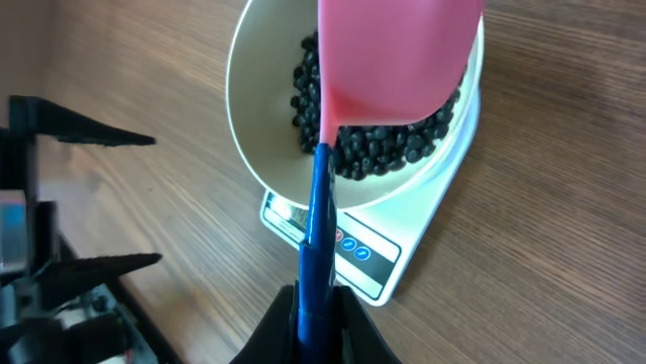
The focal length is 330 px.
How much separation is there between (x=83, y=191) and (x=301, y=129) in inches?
21.42

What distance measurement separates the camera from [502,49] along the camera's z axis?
9.07 inches

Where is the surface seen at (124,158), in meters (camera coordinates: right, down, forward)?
(-0.310, -0.037, 0.517)

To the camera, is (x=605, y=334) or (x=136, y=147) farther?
(x=136, y=147)

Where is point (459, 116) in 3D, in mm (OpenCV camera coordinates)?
(66, -30, 153)

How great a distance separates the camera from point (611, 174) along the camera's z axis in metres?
0.201

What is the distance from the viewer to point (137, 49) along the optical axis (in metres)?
0.489

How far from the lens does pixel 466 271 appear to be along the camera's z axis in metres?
0.247

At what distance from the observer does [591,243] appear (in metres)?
0.206

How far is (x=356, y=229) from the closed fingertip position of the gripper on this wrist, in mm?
180

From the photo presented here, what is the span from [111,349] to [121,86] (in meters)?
0.390

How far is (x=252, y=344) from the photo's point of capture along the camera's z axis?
0.203ft

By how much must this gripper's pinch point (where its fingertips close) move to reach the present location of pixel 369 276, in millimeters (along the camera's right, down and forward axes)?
(42, 44, 176)

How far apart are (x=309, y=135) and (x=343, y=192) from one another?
0.059 metres

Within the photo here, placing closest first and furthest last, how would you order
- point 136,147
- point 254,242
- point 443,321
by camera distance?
point 443,321, point 254,242, point 136,147

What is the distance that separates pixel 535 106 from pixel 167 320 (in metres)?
0.508

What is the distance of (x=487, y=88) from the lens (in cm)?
23.7

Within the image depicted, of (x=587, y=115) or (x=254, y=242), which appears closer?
(x=587, y=115)

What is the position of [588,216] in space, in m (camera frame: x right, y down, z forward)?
(0.172, 0.023, 0.207)

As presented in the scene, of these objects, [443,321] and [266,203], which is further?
[266,203]

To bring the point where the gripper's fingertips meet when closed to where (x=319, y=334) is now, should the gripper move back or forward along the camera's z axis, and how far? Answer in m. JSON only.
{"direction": "back", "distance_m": 0.023}

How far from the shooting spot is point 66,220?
650 mm

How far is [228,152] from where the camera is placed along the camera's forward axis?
1.266 ft

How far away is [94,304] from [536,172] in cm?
61.3

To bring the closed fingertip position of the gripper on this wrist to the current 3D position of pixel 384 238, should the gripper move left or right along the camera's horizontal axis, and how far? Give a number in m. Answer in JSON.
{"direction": "right", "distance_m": 0.051}

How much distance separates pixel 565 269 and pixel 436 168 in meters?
0.107

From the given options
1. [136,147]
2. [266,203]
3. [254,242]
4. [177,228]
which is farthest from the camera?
[136,147]
